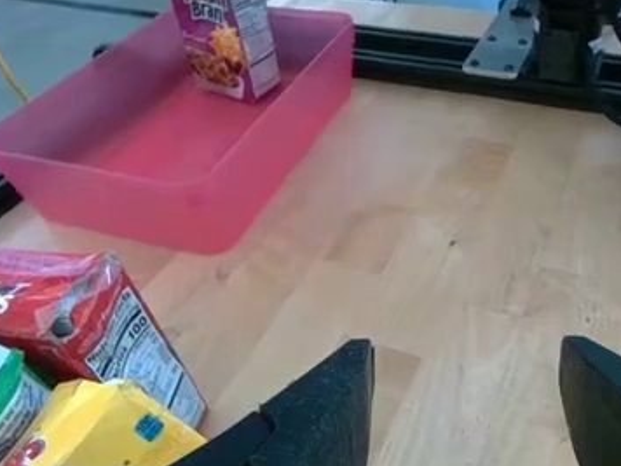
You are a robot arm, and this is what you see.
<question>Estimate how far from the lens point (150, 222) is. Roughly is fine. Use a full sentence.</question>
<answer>Point (150, 222) is at a depth of 0.40 m.</answer>
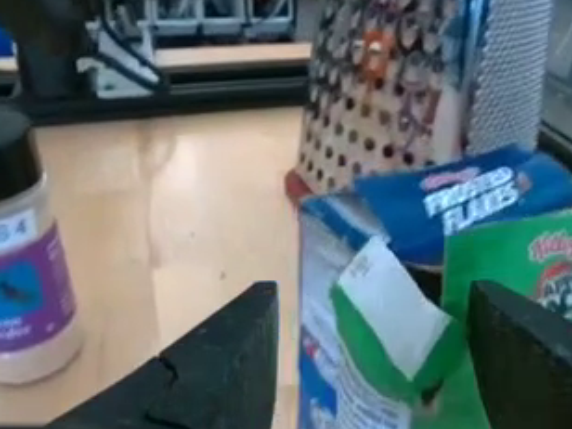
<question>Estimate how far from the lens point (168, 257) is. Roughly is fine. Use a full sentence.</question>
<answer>Point (168, 257) is at a depth of 0.35 m.</answer>
